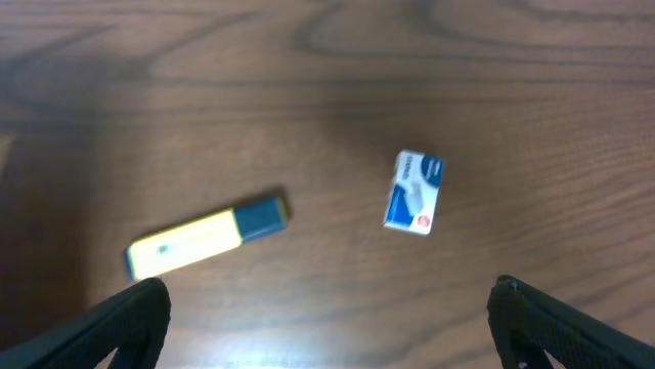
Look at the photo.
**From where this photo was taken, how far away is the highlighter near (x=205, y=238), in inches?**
9.0

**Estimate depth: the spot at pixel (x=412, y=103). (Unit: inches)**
10.0

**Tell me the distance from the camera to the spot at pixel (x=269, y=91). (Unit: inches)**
10.1

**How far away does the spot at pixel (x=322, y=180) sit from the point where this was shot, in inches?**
9.7

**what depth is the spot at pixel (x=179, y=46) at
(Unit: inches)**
10.4

